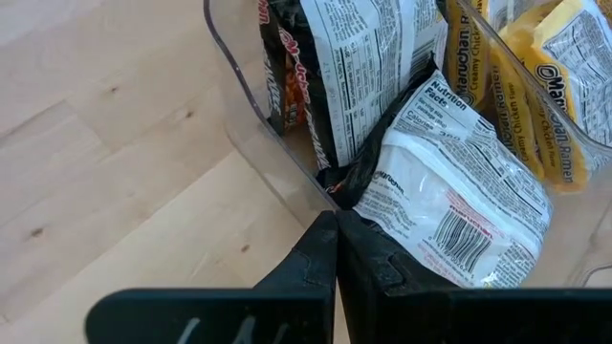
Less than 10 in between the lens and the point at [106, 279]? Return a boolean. true
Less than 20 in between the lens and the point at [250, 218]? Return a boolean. true
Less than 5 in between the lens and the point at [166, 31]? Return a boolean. false
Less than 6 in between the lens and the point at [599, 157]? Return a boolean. false
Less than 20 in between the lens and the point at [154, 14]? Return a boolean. true
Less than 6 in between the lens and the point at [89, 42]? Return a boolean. false
